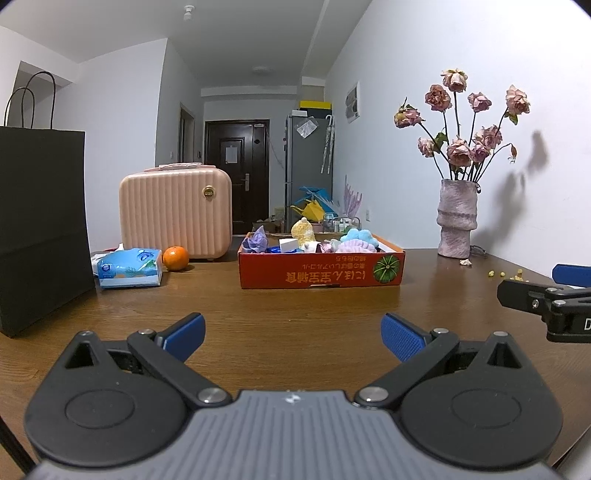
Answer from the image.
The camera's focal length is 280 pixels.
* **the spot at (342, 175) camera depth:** 288.1 cm
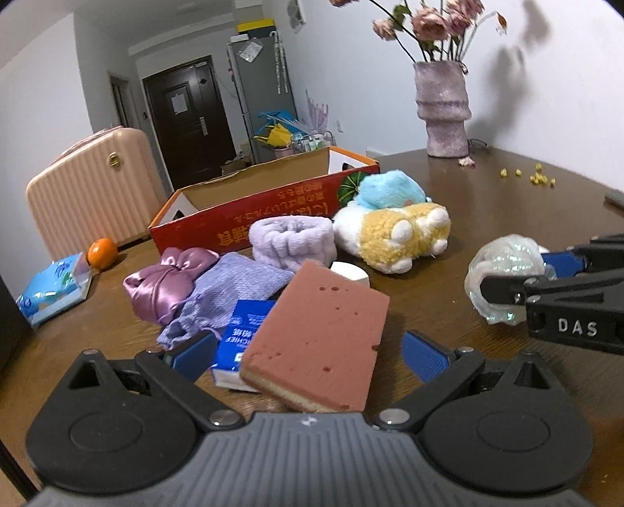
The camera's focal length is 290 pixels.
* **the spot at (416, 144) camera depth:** 111.9 cm
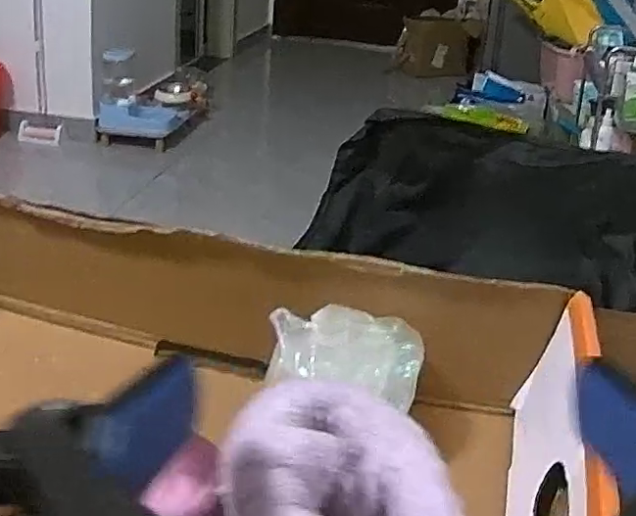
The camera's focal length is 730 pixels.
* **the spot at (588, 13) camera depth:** 220.9 cm
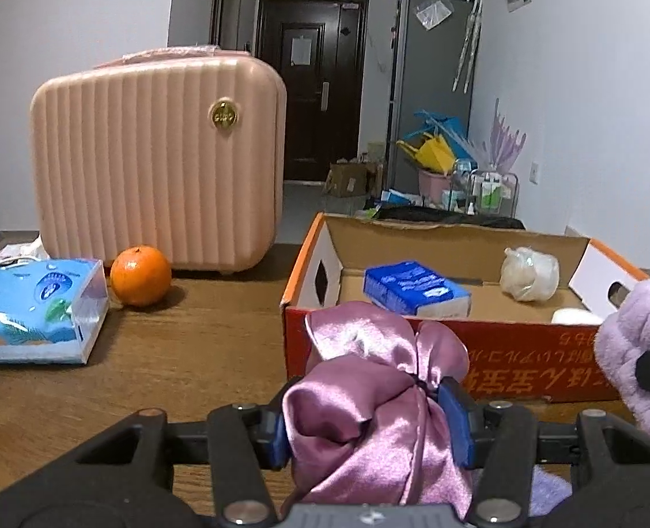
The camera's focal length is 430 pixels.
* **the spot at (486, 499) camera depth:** 6.0 cm
